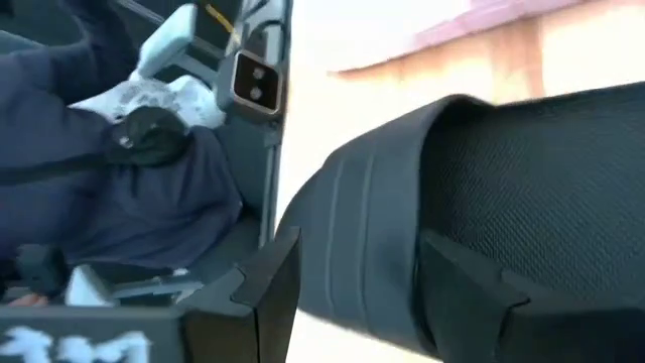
Query: TCP to the textured footbed at column 534, row 167, side/vertical/depth components in mm?
Result: right 65 millimetres / up 20 millimetres / forward 14 millimetres
